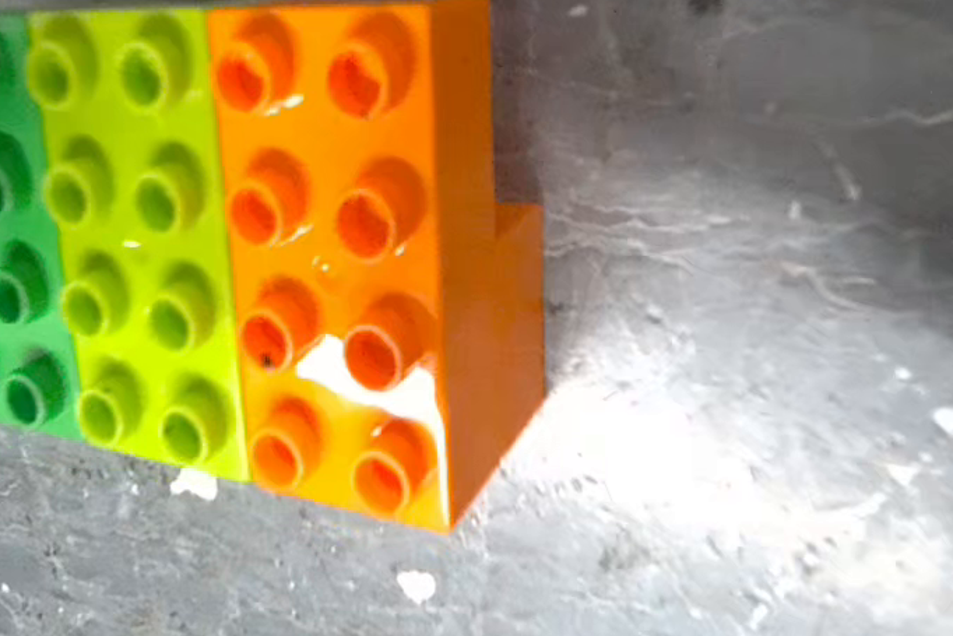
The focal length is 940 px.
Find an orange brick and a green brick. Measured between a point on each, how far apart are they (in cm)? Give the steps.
Orange brick: pixel (382, 260), depth ≈ 11.3 cm
Green brick: pixel (122, 69), depth ≈ 12.4 cm
Difference in the image plane ≈ 4.2 cm
Depth difference = 12.4 - 11.3 = 1.1 cm
Distance = √(difference in the image plane² + depth difference²) = √(4.2² + 1.1²) = 4.3 cm
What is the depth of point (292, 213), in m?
0.118
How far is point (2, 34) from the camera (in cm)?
13.4
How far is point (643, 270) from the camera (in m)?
0.142
